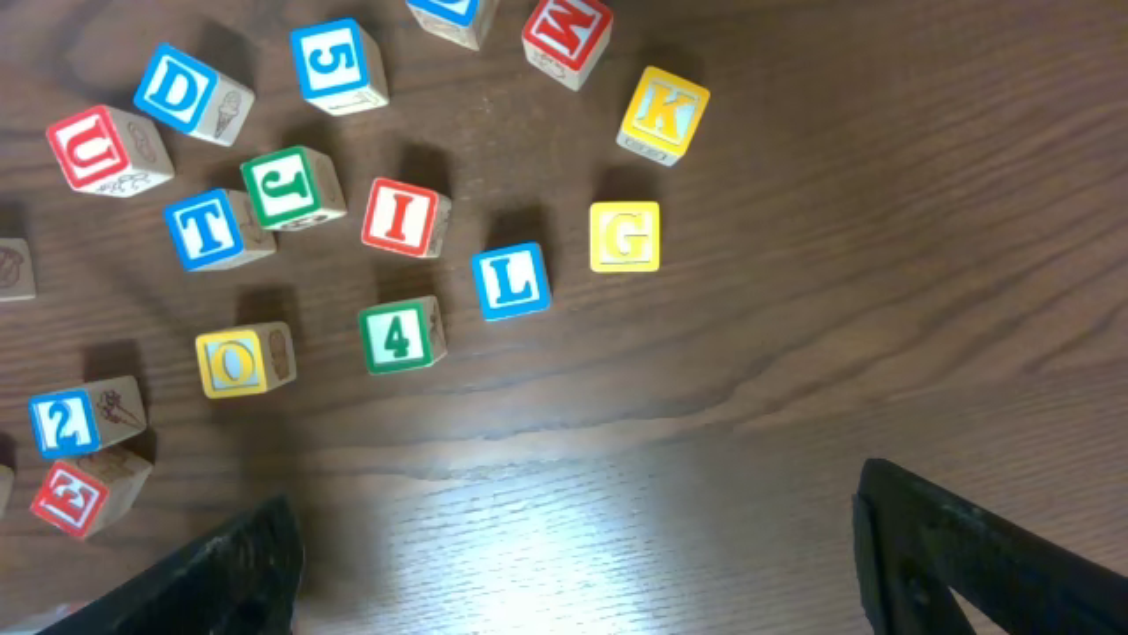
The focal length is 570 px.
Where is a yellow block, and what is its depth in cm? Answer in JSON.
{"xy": [624, 221], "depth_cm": 25.2}
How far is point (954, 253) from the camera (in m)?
0.281
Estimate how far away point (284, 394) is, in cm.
29.5
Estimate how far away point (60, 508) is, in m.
0.271
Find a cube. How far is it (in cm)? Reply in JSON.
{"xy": [111, 156], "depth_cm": 25.3}
